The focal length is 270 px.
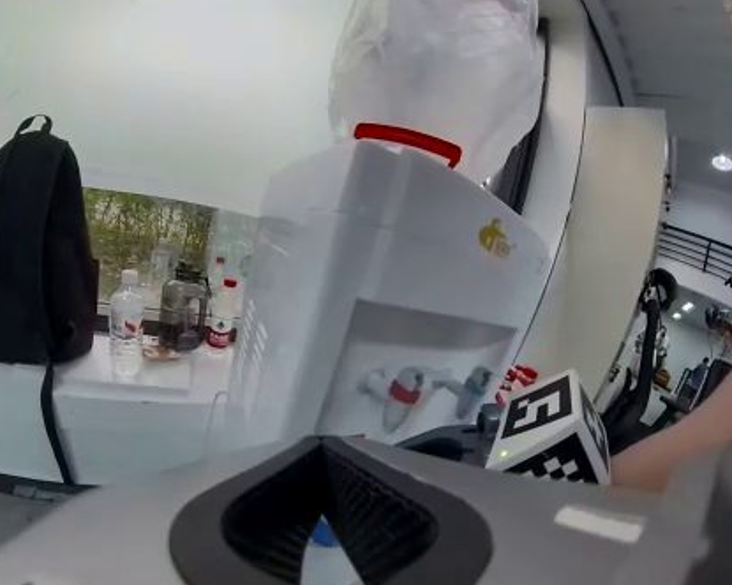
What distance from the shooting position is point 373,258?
17.3 cm

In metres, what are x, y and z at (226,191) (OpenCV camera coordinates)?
(-0.393, -0.301, 0.682)

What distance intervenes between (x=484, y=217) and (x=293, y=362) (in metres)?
0.189

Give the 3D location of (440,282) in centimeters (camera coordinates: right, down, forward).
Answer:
(5.8, -0.8, 21.0)

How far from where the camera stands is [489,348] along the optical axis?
1.045 feet

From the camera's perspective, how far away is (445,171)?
17.8 cm

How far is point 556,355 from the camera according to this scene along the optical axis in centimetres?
113.2

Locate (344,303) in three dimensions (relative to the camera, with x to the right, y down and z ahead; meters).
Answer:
(-0.014, 0.008, 0.175)

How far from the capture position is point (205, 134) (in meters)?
0.604

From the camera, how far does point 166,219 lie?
643 mm

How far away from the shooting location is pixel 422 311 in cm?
21.4

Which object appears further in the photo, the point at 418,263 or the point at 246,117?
the point at 246,117

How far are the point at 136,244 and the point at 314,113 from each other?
675mm

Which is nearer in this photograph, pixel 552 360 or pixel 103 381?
pixel 103 381

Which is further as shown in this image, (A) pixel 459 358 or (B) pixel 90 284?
(B) pixel 90 284

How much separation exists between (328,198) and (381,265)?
0.185 ft

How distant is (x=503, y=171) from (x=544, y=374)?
1096 mm

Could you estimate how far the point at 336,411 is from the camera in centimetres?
21.7

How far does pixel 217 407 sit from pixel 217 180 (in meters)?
0.611

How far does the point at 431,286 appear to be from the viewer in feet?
0.676

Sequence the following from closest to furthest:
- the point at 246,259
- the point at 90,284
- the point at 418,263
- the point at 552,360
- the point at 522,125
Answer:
the point at 418,263, the point at 522,125, the point at 90,284, the point at 246,259, the point at 552,360

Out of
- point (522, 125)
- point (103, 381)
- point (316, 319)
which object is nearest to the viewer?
point (316, 319)

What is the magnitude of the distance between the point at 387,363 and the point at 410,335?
33mm
